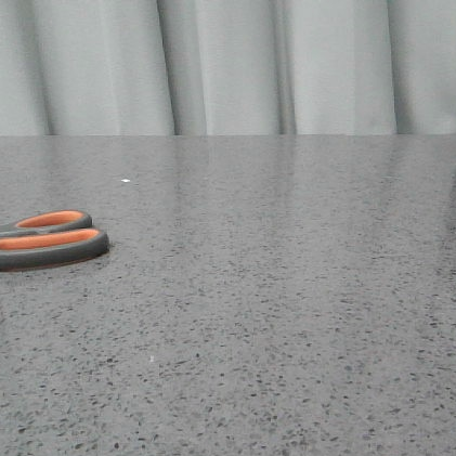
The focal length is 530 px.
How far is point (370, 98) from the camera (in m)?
0.649
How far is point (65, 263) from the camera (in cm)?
31.9
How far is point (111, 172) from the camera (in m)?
0.735
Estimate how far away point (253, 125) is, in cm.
67.3
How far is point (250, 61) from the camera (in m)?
0.642
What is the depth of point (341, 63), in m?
0.639
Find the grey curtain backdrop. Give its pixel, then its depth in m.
(116, 66), 0.640 m
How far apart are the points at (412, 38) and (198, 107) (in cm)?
28.8
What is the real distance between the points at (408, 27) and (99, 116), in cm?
41.7
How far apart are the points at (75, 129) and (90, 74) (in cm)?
7.5
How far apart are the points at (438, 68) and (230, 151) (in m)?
0.287
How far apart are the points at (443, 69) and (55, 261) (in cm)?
55.7
